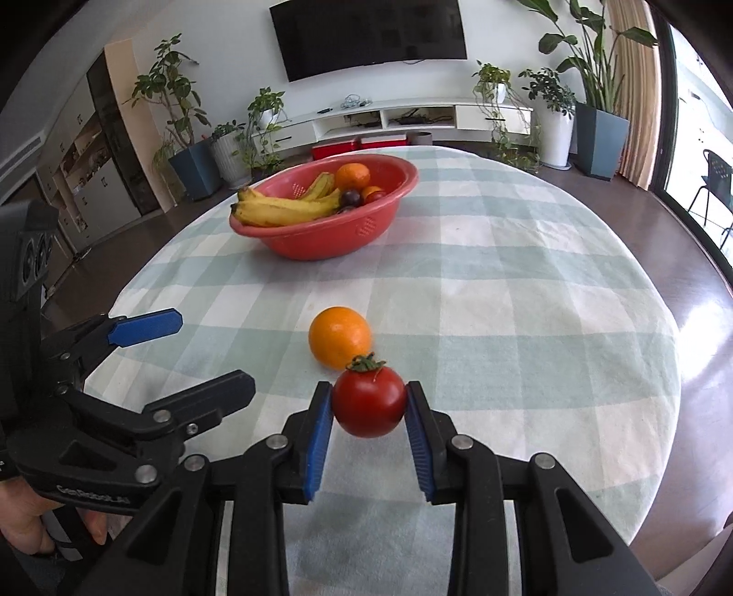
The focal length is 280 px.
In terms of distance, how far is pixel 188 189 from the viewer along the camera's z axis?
2025 millimetres

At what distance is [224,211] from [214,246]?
0.124 meters

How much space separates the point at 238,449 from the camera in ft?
0.488

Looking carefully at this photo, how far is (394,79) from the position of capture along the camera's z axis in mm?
1523

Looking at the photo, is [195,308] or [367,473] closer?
[367,473]

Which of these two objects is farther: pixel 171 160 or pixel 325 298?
pixel 171 160

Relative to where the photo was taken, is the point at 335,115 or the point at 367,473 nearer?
the point at 367,473

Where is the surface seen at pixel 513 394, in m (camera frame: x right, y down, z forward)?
(0.085, 0.044, 0.144)

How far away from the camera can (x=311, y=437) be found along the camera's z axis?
0.266ft

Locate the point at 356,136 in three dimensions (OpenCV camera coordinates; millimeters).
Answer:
(-85, -1375, 1817)

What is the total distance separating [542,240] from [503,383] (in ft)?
0.551

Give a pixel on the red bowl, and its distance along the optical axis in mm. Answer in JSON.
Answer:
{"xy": [366, 229], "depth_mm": 232}

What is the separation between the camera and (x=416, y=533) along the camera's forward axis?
104mm

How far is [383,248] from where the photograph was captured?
0.255 metres

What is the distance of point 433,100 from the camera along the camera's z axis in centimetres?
147.7

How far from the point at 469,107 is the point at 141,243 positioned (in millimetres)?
2890

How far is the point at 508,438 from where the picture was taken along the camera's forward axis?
0.128m

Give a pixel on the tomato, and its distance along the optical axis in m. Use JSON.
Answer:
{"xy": [369, 401], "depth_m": 0.103}

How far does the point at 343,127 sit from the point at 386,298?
7.333 feet
